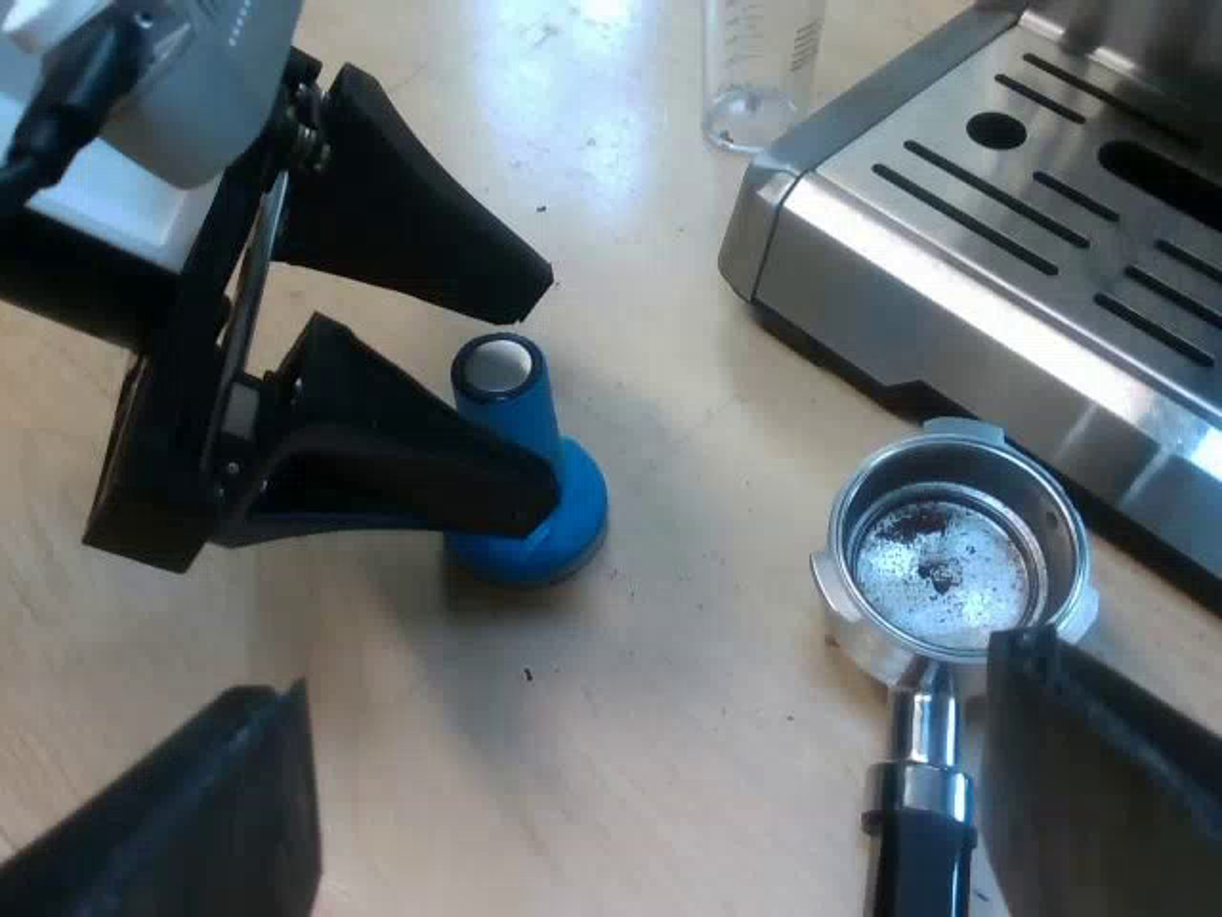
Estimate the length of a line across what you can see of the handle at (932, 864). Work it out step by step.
Actual size ≈ 2.0 cm
Edge pixels: (875, 862), (969, 866)
Size in pixels = √((969 − 875)² + (866 − 862)²) = 94 px
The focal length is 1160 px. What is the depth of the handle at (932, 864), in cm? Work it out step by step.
Depth = focal length × actual size ÷ size in pixels = 1160 × 2.0 ÷ 94 = 24.7 cm
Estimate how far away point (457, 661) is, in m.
0.33
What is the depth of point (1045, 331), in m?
0.32
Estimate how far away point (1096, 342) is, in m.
0.32
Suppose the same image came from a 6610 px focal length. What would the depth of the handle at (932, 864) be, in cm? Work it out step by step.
Depth = focal length × actual size ÷ size in pixels = 6610 × 2.0 ÷ 94 = 140.6 cm
